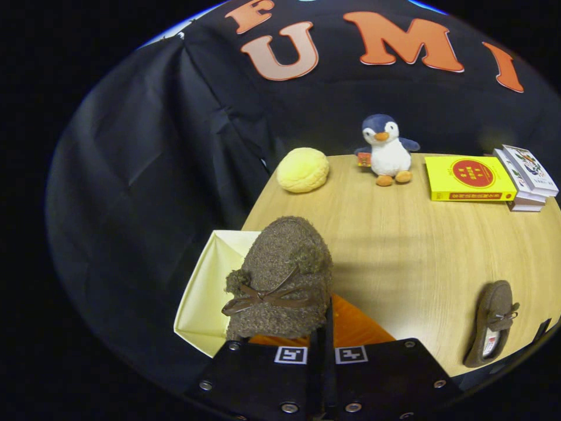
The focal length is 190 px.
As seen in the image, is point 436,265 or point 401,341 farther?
point 436,265

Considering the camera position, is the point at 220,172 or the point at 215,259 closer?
the point at 215,259

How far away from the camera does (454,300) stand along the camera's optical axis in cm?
21.5

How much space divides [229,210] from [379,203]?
804 mm

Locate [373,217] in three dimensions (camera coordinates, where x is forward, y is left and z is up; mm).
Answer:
(442, -233, -18)

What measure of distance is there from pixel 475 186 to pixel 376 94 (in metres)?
0.498

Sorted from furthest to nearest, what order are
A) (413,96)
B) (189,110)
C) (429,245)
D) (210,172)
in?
(210,172), (189,110), (413,96), (429,245)

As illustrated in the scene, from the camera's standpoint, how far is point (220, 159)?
0.934 metres

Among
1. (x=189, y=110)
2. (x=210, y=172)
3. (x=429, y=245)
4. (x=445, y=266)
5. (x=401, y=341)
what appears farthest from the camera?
(x=210, y=172)

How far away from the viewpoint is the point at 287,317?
93 millimetres

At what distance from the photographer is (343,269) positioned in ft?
1.275

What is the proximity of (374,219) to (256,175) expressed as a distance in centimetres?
80.9

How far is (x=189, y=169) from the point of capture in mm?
822

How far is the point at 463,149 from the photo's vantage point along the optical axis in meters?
0.454

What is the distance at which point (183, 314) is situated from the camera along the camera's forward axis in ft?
0.950

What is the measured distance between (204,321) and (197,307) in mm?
46

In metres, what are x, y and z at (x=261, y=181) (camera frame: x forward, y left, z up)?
(1.137, 0.118, 0.197)

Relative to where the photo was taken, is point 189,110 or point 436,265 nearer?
point 436,265

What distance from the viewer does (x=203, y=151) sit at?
34.62 inches

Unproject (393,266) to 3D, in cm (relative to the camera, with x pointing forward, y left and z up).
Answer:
(33.6, -23.3, -13.8)

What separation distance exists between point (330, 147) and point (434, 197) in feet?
1.871

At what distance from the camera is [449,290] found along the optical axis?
0.772ft

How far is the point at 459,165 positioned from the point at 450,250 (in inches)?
12.14
